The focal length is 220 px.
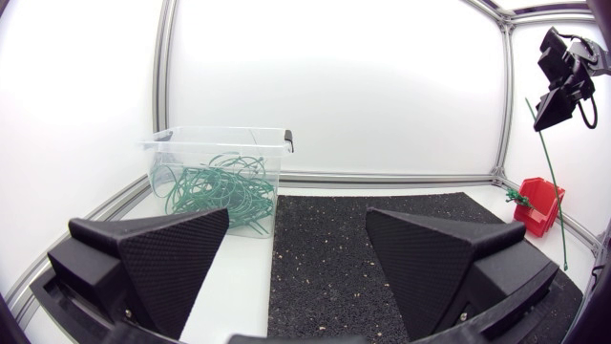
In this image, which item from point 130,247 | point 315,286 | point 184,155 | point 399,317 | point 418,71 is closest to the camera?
point 130,247

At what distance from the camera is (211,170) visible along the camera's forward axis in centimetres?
32.1

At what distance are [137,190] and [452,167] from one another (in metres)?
1.03

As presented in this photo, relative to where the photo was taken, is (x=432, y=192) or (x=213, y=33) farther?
(x=432, y=192)

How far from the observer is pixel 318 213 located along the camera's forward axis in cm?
44.7

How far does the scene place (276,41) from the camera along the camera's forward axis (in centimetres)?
54.1

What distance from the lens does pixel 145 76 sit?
1.499 ft

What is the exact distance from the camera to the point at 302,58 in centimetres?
55.8

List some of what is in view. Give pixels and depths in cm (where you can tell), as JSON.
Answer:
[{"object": "bin", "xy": [224, 172], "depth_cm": 32.2}, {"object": "red box", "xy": [537, 204]}]

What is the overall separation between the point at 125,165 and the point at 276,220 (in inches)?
15.55

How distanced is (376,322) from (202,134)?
0.49 metres

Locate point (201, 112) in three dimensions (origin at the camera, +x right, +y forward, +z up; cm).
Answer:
(-27.8, 58.5, 12.8)

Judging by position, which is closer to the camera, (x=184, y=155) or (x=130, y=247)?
(x=130, y=247)

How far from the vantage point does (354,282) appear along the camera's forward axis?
0.26 metres

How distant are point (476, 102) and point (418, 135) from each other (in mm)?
332

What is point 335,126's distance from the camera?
24.30 inches

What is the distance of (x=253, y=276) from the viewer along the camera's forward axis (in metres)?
0.27

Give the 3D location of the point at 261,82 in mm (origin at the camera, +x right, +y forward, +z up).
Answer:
(-98, 572, 203)
